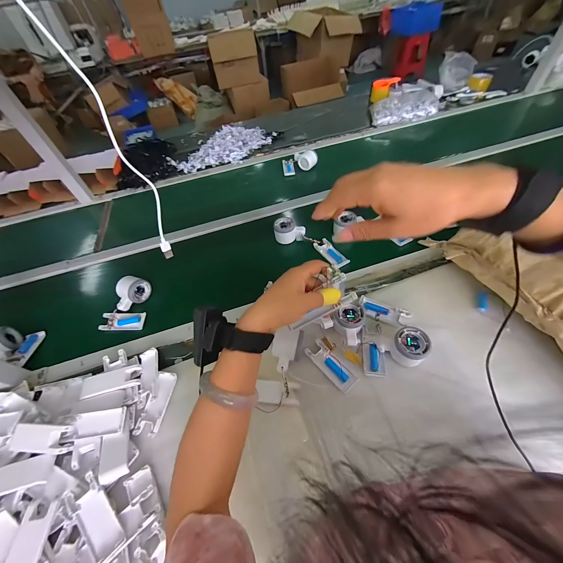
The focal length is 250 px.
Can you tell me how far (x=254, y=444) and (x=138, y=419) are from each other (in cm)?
20.8

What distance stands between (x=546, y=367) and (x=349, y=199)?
499mm

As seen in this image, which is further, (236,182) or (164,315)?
(236,182)

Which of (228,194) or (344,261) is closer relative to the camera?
(344,261)

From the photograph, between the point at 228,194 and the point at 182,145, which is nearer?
the point at 228,194

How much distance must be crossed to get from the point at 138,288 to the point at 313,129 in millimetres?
1168

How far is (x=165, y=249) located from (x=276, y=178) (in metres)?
0.663

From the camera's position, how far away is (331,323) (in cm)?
47.9

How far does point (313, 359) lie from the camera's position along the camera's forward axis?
0.470m

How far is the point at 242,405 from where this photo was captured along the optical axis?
28.4cm

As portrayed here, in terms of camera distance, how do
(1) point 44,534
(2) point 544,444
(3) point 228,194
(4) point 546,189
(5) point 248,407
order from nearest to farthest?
1. (4) point 546,189
2. (5) point 248,407
3. (1) point 44,534
4. (2) point 544,444
5. (3) point 228,194

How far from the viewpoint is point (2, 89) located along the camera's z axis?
2.153 feet

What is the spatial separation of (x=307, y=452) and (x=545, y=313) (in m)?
0.433

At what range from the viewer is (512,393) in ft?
1.593

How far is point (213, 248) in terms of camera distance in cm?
83.7

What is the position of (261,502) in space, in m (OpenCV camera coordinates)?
(-0.029, 0.322, 0.358)

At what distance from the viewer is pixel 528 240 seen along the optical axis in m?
0.224

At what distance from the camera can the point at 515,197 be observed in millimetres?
189

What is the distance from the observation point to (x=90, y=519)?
341 mm

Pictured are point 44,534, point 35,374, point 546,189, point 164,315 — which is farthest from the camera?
point 164,315

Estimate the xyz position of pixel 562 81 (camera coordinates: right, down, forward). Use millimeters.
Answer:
(1238, -882, 1081)

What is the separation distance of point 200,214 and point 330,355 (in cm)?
62.9

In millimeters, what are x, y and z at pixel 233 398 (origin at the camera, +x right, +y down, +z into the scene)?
(-54, 132, 276)
